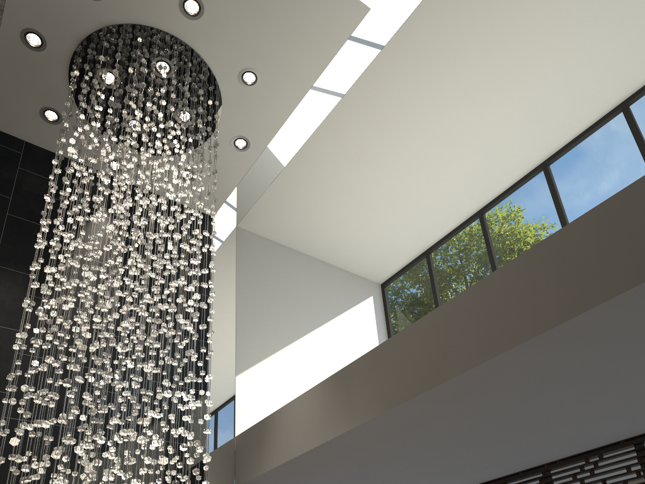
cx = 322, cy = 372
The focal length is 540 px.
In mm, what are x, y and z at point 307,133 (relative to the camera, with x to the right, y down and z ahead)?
(-152, -2348, 5332)

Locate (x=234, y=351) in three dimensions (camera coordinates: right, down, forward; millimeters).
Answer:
(-929, -223, 5702)

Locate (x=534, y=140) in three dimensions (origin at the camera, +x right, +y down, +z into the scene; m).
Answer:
(2.19, -2.39, 5.60)

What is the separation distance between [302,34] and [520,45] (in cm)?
187

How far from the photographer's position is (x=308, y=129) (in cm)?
529

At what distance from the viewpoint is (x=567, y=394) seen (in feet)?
11.6

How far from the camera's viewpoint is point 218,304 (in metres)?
5.82

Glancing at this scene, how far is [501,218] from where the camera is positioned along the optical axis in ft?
20.3

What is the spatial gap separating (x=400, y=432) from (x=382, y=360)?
1.93 feet

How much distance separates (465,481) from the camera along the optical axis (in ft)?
17.9

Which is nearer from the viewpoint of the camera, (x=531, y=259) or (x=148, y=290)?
(x=531, y=259)

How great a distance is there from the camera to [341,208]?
6.31m

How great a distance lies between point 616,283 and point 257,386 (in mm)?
3845

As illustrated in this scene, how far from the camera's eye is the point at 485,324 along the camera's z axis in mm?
3071

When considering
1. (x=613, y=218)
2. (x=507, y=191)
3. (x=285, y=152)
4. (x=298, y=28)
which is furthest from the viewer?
(x=507, y=191)

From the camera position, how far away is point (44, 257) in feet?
15.9

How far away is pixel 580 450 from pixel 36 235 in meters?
5.19

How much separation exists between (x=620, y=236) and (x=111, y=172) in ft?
12.8

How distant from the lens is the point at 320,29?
4.43 meters

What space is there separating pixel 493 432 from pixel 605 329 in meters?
1.53

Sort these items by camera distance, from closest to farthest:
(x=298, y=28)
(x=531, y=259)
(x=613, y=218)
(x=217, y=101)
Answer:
(x=613, y=218) < (x=531, y=259) < (x=298, y=28) < (x=217, y=101)

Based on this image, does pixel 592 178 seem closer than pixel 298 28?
No
